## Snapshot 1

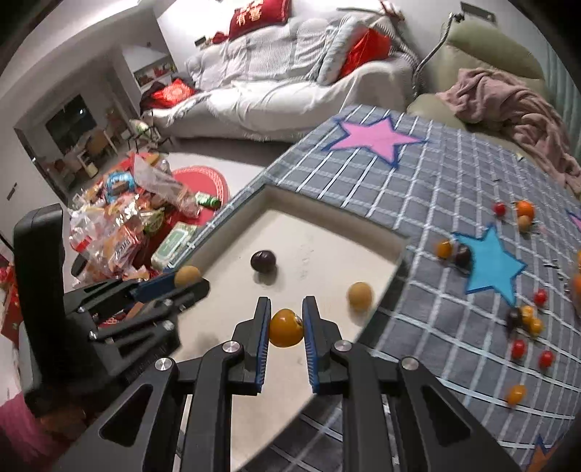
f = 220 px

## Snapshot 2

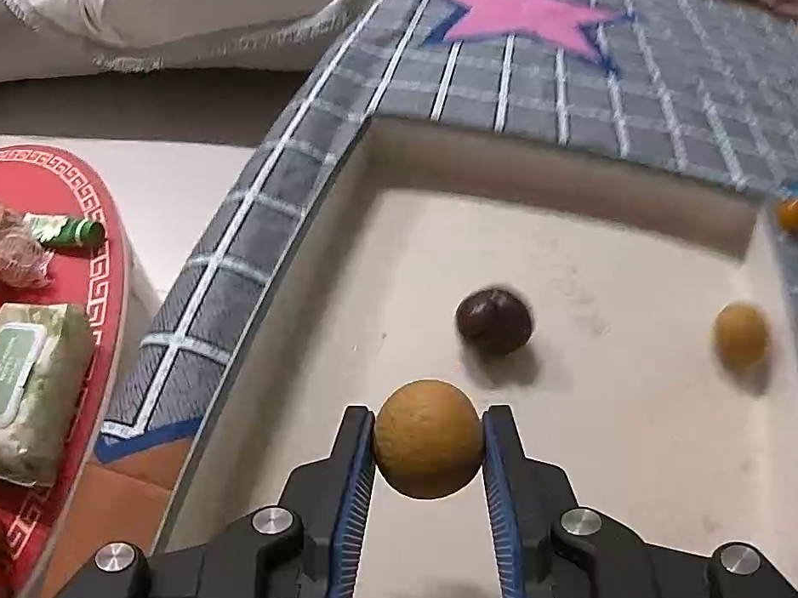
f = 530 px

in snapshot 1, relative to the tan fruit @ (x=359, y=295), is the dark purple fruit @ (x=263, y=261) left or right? left
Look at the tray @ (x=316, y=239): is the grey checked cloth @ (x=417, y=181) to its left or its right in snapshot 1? right
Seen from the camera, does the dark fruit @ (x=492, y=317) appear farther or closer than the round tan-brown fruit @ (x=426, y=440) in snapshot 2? farther
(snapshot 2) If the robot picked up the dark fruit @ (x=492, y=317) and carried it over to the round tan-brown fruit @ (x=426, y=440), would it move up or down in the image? down
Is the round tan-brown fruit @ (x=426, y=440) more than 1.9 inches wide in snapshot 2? no
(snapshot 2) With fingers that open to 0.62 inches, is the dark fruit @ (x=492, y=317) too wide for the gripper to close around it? yes
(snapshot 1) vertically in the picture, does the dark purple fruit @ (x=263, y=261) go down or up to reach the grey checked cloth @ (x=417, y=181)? up
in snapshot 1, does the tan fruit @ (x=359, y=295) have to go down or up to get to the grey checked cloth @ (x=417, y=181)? up
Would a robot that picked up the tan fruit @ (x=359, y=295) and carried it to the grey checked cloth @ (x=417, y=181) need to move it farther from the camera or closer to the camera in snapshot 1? farther
